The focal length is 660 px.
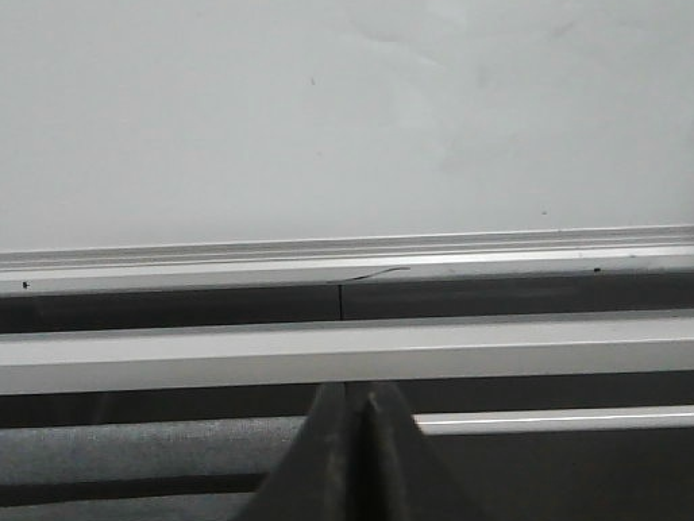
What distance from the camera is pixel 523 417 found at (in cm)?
30.4

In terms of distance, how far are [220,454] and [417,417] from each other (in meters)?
0.095

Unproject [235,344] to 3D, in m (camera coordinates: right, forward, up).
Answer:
(-0.047, 0.280, -0.035)

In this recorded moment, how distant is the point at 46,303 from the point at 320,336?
0.109m

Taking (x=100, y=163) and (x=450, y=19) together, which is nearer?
(x=450, y=19)

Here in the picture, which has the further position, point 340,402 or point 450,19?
point 450,19

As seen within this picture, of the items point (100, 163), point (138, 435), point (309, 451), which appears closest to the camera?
point (309, 451)

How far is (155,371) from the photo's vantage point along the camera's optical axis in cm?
28.5

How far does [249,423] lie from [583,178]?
17.8cm

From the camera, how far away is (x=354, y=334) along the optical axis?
0.907ft

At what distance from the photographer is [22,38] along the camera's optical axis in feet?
0.684

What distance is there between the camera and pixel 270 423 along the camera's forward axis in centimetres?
30.2

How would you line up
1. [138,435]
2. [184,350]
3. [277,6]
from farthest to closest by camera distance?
1. [138,435]
2. [184,350]
3. [277,6]

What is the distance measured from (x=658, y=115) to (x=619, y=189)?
2.9 centimetres

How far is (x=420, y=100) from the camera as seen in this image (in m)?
0.216

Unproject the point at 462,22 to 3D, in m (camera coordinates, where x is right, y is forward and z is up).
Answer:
(0.035, 0.202, 0.073)

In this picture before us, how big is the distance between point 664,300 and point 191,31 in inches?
7.92

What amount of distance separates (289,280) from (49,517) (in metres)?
0.189

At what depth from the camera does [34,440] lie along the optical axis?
1.011 feet

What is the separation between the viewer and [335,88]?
0.215 metres

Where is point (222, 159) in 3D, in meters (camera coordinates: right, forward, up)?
(-0.043, 0.231, 0.035)

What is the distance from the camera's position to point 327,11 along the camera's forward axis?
20.1cm
